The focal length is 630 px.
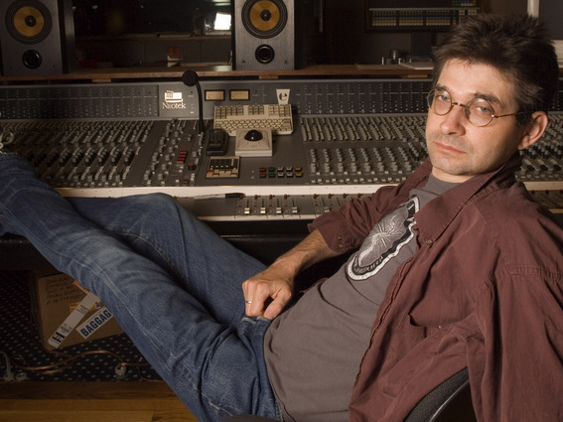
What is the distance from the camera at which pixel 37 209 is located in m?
1.54

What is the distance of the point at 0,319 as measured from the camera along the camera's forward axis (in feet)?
8.16

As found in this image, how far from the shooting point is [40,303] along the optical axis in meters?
2.16

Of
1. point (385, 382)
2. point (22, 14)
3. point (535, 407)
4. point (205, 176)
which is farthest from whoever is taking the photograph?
point (22, 14)

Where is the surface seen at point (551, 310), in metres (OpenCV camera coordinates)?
(0.35, 0.13, 0.83)

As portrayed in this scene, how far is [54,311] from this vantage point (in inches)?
86.4

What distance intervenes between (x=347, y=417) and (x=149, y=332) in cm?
44

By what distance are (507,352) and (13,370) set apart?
71.6 inches

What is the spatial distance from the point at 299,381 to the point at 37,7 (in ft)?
5.36

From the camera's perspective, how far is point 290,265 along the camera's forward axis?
142 cm

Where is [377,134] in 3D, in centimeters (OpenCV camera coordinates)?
(30, -24, 196)

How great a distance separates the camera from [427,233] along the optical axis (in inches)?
40.5

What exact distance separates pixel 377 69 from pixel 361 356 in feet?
4.33

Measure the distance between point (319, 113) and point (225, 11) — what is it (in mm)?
3808

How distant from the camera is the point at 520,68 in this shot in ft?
3.41

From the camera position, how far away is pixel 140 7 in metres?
5.42

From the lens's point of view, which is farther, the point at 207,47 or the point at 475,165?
the point at 207,47

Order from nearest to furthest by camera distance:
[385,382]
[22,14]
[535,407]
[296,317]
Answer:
[535,407] → [385,382] → [296,317] → [22,14]

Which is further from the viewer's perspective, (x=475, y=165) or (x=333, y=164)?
(x=333, y=164)

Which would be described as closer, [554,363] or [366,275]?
[554,363]

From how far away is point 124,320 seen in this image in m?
1.36

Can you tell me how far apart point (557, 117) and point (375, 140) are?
663mm

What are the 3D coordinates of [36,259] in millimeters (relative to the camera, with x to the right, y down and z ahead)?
(-614, 122, 1553)
